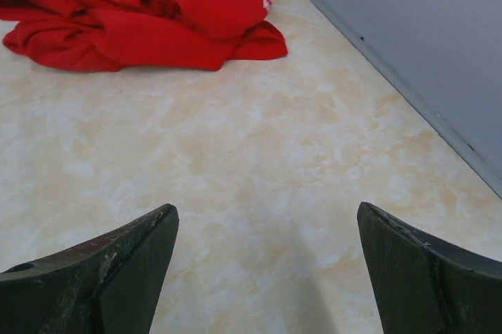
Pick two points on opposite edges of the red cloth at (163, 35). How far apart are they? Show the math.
Physical span: about 26.9 cm
Edges: (6, 35), (282, 35)
Span in the image = 282 - 6 = 276 px
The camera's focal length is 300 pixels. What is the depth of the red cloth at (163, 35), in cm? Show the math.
Depth = focal length * physical span / span in the image = 300 * 26.9 / 276 = 29.2 cm
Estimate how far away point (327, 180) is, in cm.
24.4
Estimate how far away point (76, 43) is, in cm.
27.1
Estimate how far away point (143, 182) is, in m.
0.23
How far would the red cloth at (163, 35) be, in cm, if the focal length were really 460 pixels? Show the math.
Depth = focal length * physical span / span in the image = 460 * 26.9 / 276 = 44.8 cm
